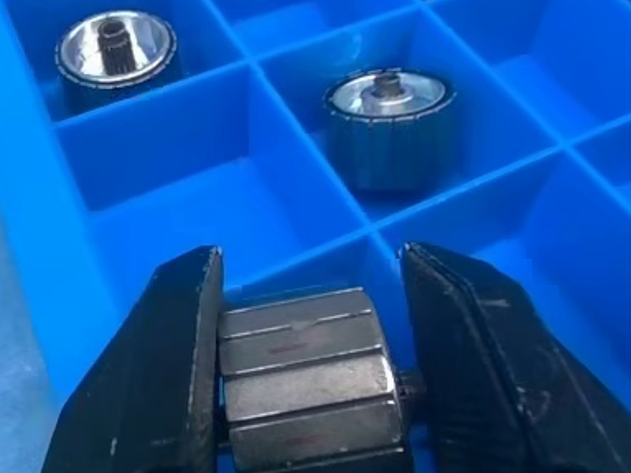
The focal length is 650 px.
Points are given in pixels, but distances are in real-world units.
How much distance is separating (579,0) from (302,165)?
0.099 meters

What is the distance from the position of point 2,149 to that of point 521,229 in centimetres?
12.1

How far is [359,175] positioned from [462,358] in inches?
3.76

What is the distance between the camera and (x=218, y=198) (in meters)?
0.169

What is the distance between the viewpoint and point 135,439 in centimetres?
6.0

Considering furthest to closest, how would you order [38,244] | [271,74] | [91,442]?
1. [271,74]
2. [38,244]
3. [91,442]

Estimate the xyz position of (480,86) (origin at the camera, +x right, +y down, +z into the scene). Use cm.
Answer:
(4.0, -3.7, 16.2)

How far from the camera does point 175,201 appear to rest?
0.549 ft

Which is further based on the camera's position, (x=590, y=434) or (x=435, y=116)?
(x=435, y=116)

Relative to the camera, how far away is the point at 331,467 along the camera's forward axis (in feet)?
0.257

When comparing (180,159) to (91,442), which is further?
(180,159)

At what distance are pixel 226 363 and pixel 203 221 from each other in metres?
0.086

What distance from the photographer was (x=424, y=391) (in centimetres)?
8.8

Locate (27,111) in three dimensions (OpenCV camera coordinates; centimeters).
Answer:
(-5.8, -2.5, 12.3)

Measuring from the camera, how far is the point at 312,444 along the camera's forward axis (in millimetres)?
78

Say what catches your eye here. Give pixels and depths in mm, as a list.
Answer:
- roller [308,412]: 79 mm

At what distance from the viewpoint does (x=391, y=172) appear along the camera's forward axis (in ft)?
0.538

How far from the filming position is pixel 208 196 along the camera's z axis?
0.555ft
